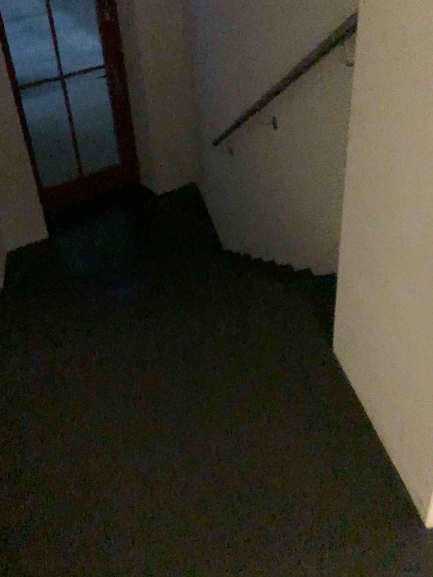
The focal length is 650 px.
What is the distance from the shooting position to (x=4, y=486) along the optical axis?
5.27ft

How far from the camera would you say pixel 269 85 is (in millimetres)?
2863

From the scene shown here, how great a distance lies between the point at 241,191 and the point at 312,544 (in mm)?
2547

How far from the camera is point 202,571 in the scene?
1422mm

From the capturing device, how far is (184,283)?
3.14 metres

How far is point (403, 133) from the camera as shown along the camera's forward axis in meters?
1.20

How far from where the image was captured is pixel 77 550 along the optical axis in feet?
4.82

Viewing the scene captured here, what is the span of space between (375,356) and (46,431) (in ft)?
2.86

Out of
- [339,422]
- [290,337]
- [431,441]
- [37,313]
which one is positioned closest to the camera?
[431,441]

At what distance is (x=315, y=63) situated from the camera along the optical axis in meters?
2.27

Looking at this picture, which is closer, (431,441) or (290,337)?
(431,441)

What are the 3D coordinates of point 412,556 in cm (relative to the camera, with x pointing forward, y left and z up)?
(143, -42, -57)

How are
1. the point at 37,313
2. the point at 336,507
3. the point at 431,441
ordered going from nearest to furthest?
the point at 431,441, the point at 336,507, the point at 37,313

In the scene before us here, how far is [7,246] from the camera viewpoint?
15.8 feet

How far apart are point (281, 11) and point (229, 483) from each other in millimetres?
1813

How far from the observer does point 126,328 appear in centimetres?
207

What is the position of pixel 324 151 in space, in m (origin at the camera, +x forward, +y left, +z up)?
(2.37, -0.40, 0.50)

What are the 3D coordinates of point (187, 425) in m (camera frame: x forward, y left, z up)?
(1.73, 0.08, -0.36)

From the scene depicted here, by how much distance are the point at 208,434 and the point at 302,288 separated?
94 cm

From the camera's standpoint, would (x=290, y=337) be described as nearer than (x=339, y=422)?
No

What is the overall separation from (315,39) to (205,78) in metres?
2.03

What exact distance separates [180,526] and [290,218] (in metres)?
1.75
